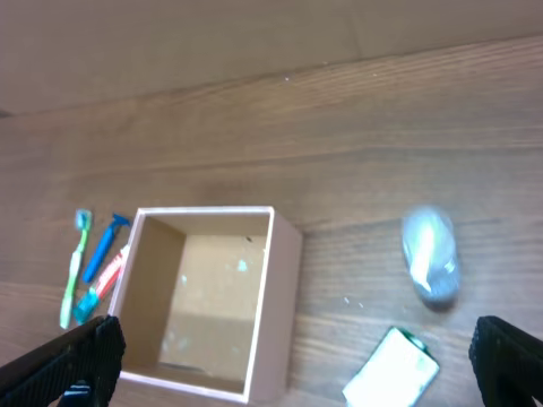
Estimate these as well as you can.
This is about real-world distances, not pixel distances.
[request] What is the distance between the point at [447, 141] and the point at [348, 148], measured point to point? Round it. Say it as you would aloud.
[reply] thirteen centimetres
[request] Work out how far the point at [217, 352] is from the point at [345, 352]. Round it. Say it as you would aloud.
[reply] sixteen centimetres
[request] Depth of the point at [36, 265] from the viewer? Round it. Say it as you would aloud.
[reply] sixty-six centimetres
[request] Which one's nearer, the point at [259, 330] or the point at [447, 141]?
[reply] the point at [259, 330]
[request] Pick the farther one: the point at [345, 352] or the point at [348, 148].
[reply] the point at [348, 148]
